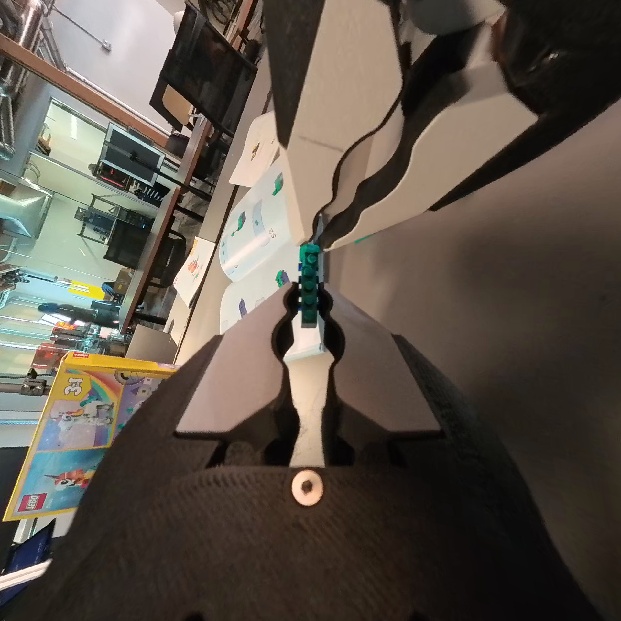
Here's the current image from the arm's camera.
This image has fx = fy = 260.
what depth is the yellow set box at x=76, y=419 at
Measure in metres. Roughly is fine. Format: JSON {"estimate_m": 0.32}
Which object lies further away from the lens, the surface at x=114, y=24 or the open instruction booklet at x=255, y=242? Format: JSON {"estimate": "surface at x=114, y=24"}
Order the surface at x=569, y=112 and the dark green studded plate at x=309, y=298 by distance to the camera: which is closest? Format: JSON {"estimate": "surface at x=569, y=112"}
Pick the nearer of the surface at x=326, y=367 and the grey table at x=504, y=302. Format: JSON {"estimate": "grey table at x=504, y=302"}
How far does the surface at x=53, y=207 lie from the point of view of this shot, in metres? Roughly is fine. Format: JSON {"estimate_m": 4.69}
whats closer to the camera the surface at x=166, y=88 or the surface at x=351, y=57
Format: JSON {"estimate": "surface at x=351, y=57"}
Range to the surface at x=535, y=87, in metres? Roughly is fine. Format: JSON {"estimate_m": 0.07}
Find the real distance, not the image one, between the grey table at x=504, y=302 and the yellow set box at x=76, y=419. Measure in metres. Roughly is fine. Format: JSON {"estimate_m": 0.44}
